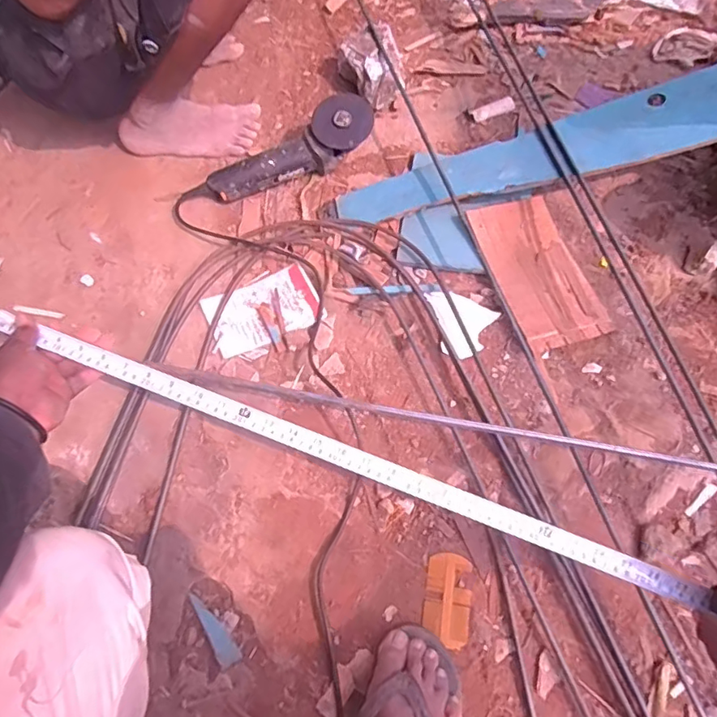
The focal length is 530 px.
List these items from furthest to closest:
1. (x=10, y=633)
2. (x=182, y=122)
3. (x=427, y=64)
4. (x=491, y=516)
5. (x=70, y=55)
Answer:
(x=427, y=64)
(x=182, y=122)
(x=70, y=55)
(x=491, y=516)
(x=10, y=633)

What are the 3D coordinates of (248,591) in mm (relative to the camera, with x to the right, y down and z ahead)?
(-136, 289, 653)

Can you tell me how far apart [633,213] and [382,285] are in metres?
0.421

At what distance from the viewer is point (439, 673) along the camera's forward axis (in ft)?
1.925

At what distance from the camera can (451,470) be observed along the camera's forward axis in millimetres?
696

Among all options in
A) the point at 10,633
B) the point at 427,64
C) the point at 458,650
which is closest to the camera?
the point at 10,633

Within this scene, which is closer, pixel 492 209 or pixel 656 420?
pixel 656 420

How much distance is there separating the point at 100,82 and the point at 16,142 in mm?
310

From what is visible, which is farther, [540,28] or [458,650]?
[540,28]

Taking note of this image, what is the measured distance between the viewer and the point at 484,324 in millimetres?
788

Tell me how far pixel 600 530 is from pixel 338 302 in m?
0.471

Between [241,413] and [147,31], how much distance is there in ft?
1.703

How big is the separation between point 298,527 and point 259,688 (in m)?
0.182

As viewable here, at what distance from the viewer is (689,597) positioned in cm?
46.8

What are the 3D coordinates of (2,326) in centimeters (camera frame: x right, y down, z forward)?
(-35.6, -3.2, 52.6)

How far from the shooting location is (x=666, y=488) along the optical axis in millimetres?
668

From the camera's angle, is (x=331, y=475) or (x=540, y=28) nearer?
(x=331, y=475)

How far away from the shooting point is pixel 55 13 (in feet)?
2.109

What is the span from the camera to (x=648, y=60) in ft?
3.152

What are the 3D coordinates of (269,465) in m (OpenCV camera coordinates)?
(-0.120, 0.145, 0.711)

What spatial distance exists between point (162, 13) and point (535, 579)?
832 millimetres

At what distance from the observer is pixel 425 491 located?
49.3 cm

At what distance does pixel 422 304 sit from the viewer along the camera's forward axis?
31.65 inches
